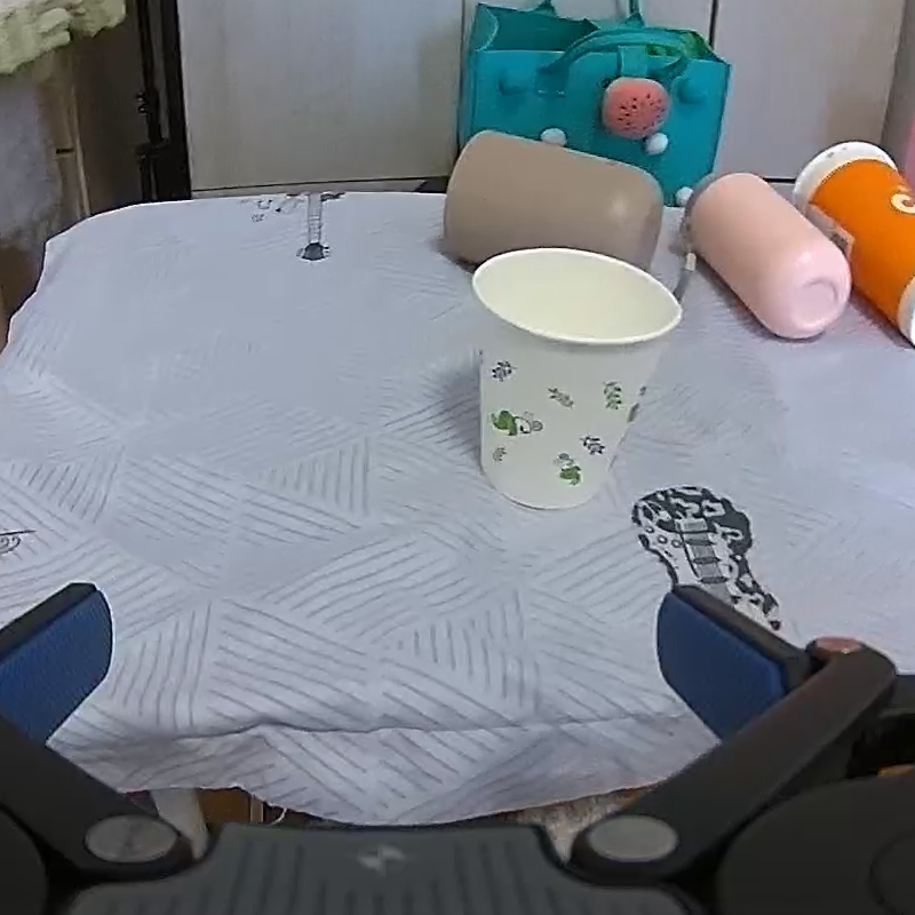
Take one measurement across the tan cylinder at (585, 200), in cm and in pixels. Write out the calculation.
Real span: about 11.3 cm
Opposite edges: (446, 197), (661, 202)
Span in the image = sqrt((661 - 446)^2 + (202 - 197)^2) = 215 px
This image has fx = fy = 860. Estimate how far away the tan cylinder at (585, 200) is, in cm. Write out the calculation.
Depth = focal length * real span / span in the image = 860 * 11.3 / 215 = 45.2 cm
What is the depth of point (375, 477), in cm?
32.9
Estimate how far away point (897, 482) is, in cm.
32.8
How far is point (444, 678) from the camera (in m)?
0.243
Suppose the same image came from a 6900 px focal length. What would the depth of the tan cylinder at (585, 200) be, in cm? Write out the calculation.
Depth = focal length * real span / span in the image = 6900 * 11.3 / 215 = 362.7 cm
